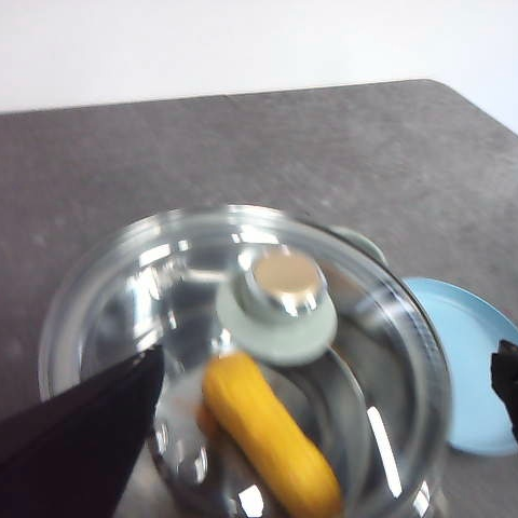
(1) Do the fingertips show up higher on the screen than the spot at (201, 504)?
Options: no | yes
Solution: yes
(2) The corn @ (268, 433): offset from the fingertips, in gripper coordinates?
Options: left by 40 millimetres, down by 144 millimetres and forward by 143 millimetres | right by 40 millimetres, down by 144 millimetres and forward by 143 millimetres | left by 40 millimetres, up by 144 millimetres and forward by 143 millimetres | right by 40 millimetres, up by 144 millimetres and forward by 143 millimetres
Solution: left by 40 millimetres, down by 144 millimetres and forward by 143 millimetres
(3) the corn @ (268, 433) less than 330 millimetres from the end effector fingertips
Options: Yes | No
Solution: Yes
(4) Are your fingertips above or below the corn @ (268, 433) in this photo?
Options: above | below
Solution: above
